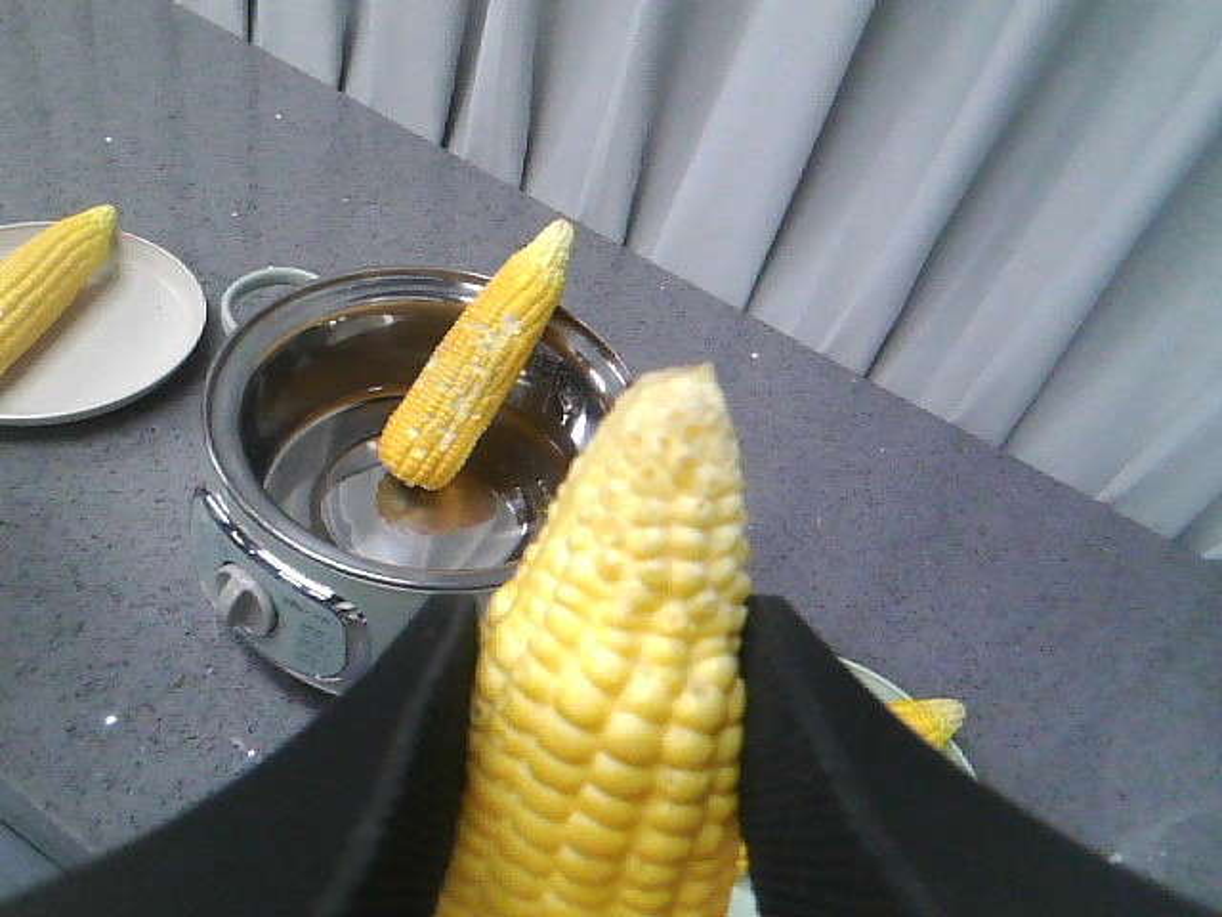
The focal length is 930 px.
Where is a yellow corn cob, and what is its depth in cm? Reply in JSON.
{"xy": [447, 409], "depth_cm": 54.0}
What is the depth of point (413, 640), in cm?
9.9
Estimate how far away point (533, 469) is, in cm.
59.9
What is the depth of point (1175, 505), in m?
0.766
